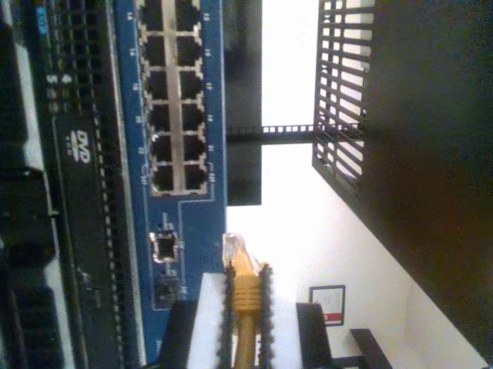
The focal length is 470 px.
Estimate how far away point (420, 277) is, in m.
0.37
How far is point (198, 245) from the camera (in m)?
0.23
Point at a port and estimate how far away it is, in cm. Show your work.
Pixel: (189, 49)
Opposite edges: (188, 36), (188, 65)
Size in the image = 65 - 36 = 29 px
True size ≈ 1.2 cm
Depth = focal length * true size / size in the image = 470 * 1.2 / 29 = 19.4 cm
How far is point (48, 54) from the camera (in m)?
0.18
